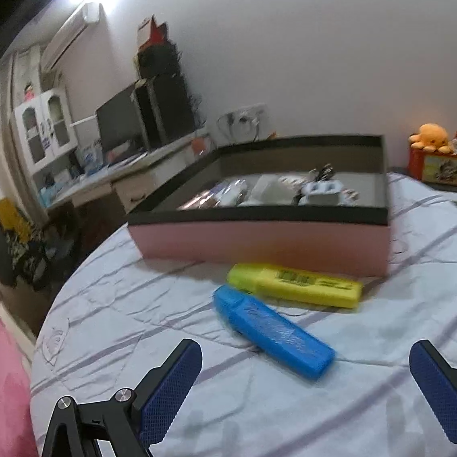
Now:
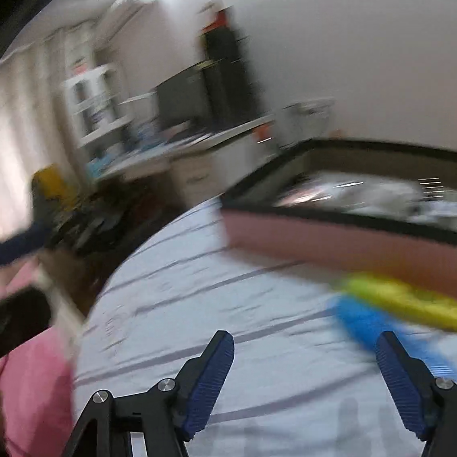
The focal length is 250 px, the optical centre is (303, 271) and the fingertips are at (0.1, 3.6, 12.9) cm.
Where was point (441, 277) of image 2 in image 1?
[335, 257]
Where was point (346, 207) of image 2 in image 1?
[238, 204]
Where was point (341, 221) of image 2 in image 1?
[232, 217]
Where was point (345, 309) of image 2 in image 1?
[222, 298]
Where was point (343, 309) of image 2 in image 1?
[220, 298]
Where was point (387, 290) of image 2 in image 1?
[265, 275]
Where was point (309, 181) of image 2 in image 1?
[215, 186]
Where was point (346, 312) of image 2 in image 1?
[224, 301]
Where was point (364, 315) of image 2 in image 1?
[237, 302]
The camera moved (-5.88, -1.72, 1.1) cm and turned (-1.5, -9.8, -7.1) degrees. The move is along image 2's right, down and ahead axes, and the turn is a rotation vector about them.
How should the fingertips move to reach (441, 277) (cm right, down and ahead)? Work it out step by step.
Match in image 1: (335, 257)
Lens distortion: too large to triangulate
Depth ≈ 17.7 cm
Right of the camera ≈ 11.0 cm
Down from the camera ≈ 0.5 cm
From the fingertips = (right, down, depth) - fingertips = (11.0, 0.5, 17.7) - (0.1, 3.6, 12.9) = (10.9, -3.1, 4.8) cm
Between the fingers? no
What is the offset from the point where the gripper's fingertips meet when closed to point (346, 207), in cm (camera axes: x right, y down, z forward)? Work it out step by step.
Match in image 1: (238, 204)
Lens distortion: too large to triangulate
Depth ≈ 24.4 cm
Right of the camera ≈ 4.3 cm
Down from the camera ≈ -6.5 cm
From the fingertips = (right, down, depth) - fingertips = (4.3, -6.5, 24.4) - (0.1, 3.6, 12.9) = (4.2, -10.1, 11.5) cm
Between the fingers? no
